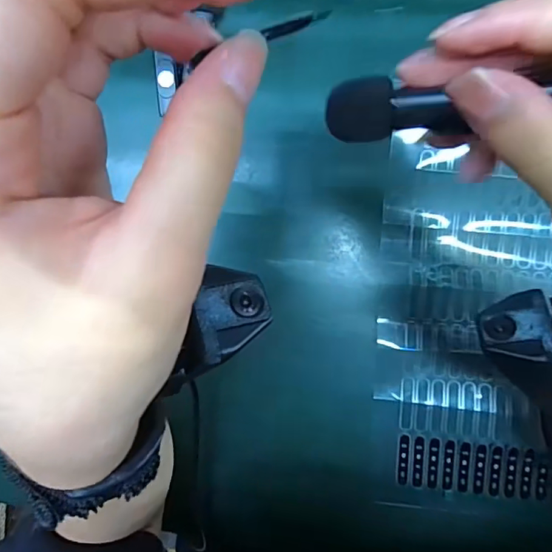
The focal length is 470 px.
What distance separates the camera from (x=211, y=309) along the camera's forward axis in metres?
0.150

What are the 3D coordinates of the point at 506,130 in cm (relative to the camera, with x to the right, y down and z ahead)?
(5.6, -3.7, 12.7)

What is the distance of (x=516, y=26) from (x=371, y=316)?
0.706ft

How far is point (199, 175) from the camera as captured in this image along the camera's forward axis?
0.084 meters

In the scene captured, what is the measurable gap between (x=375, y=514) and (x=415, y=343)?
11.1cm

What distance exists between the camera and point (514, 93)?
12.2cm

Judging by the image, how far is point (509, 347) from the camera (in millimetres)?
213

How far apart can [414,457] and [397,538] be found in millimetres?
49

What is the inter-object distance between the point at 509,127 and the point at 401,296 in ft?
0.645

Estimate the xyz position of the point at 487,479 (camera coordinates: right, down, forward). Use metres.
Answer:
(0.125, 0.125, 0.326)

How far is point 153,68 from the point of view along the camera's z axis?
0.923 ft

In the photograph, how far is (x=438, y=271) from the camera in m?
0.313

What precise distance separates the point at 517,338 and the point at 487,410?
0.412 ft

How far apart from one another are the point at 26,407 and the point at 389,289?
0.863 ft

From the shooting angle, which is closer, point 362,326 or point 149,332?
point 149,332

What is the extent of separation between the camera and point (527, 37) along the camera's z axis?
4.74 inches

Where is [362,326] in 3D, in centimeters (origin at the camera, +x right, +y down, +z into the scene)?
(5.1, 3.2, 31.8)

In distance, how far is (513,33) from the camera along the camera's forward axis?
0.121m

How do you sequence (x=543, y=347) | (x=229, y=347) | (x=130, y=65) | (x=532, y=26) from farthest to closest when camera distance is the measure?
(x=130, y=65) → (x=543, y=347) → (x=229, y=347) → (x=532, y=26)

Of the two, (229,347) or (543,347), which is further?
(543,347)

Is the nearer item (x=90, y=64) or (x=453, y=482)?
(x=90, y=64)

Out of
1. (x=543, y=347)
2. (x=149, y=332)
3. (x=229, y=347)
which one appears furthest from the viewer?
(x=543, y=347)

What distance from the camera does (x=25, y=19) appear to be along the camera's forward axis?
5.5cm
